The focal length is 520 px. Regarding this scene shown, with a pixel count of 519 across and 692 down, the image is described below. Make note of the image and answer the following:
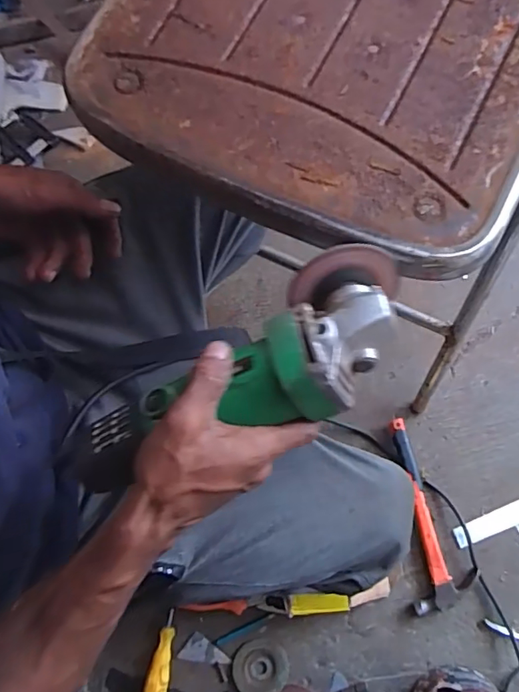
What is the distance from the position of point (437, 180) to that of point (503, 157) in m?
0.053

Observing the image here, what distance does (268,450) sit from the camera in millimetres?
352

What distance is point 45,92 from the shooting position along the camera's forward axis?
3.191 feet

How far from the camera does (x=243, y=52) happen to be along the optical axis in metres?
0.444

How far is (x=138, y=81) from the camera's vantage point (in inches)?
17.59

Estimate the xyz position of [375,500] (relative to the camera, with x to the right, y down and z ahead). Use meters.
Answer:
(0.121, 0.160, 0.500)

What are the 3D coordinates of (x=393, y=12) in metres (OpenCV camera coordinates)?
(0.114, -0.268, 0.438)

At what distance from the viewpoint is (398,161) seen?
394 mm

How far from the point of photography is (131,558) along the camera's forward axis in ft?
1.134

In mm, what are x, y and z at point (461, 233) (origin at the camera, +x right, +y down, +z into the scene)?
(150, -80, 367)

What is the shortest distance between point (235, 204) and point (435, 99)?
176mm

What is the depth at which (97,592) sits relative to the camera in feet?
1.134

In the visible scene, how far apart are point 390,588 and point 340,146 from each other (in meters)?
0.560

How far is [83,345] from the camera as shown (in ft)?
1.878

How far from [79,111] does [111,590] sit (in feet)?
1.161

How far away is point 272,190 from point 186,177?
0.070 meters

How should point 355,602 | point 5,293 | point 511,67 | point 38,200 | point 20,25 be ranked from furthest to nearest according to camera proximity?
point 20,25 > point 355,602 > point 5,293 > point 38,200 > point 511,67

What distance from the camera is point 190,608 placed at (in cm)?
68.2

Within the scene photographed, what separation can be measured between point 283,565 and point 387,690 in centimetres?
31.3

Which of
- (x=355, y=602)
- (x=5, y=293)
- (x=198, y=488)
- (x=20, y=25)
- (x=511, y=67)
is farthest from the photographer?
(x=20, y=25)

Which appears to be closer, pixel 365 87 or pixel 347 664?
pixel 365 87

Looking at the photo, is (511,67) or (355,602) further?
(355,602)

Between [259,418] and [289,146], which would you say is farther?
[289,146]
